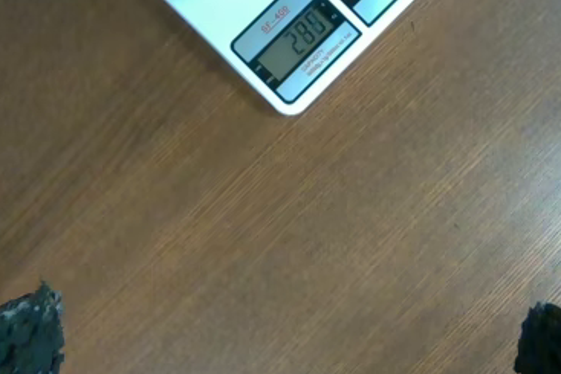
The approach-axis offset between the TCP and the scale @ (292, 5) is 261 millimeters.
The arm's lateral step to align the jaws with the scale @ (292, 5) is 4 millimeters left.
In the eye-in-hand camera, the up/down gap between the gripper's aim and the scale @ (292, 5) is 15 millimeters up.
